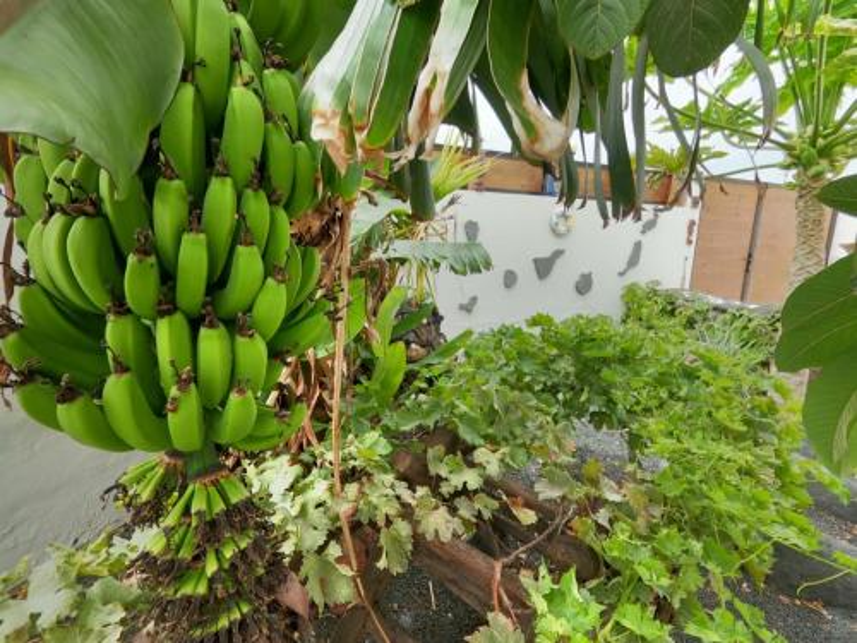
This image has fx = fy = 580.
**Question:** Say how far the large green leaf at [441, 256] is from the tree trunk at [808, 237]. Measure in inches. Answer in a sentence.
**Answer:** The real-world distance between the large green leaf at [441, 256] and the tree trunk at [808, 237] is approximately 145 in.

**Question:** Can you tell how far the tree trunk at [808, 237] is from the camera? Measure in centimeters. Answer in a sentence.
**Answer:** The camera is separated from the tree trunk at [808, 237] by 487 cm.

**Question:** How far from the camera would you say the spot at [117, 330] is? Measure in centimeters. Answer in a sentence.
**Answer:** The spot at [117, 330] is at a depth of 135 cm.

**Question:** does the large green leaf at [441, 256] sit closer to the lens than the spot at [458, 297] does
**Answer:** yes

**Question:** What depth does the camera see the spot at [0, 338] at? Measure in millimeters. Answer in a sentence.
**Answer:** From the viewpoint of this photo, the spot at [0, 338] is 1315 mm away.

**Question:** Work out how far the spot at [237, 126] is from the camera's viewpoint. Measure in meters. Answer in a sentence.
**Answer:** The spot at [237, 126] is at a depth of 1.34 m.

